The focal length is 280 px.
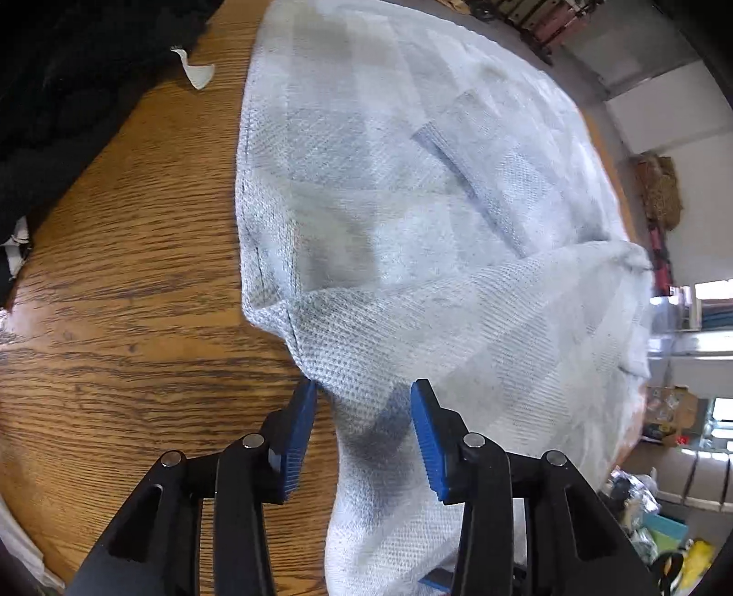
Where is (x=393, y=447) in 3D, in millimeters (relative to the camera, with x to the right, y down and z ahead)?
(12, 68, 117)

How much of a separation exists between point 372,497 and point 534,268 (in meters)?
0.181

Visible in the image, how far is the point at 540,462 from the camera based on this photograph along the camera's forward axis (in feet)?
0.217

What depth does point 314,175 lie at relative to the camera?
0.158 metres

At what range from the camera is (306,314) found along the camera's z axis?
0.399ft

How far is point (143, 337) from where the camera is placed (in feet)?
0.359

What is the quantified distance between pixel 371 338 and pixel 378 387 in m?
0.022

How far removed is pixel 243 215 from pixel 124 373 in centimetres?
10.6

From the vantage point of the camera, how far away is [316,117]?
161 millimetres

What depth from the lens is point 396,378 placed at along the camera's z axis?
125 mm

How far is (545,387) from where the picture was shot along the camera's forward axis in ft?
0.521

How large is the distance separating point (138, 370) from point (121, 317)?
29 millimetres

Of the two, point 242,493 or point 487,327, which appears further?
point 487,327

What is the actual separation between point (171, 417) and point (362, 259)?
134mm

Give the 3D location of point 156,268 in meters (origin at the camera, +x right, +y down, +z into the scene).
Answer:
(-0.108, -0.017, 0.116)

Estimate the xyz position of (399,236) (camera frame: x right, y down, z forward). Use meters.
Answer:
(0.019, -0.037, 0.167)

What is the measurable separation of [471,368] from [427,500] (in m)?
0.074

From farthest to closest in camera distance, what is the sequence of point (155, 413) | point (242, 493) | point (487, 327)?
point (487, 327), point (155, 413), point (242, 493)

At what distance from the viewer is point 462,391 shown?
138mm

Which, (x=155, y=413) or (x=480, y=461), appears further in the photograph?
(x=155, y=413)

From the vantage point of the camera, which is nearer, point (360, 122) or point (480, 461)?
point (480, 461)

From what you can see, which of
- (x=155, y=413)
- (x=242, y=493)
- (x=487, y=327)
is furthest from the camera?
(x=487, y=327)

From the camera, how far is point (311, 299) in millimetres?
124
